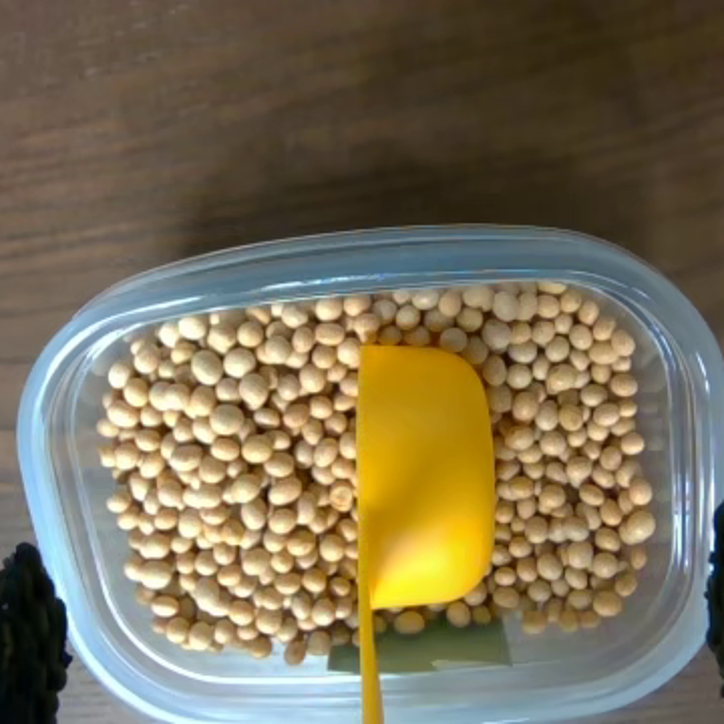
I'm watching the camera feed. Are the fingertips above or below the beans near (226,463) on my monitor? below
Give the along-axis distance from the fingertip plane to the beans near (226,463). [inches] 2.6 inches
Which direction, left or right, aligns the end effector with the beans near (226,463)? left
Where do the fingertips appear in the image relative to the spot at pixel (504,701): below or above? above
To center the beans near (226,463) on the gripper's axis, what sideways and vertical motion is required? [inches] left 1.3 inches / down 0.8 inches
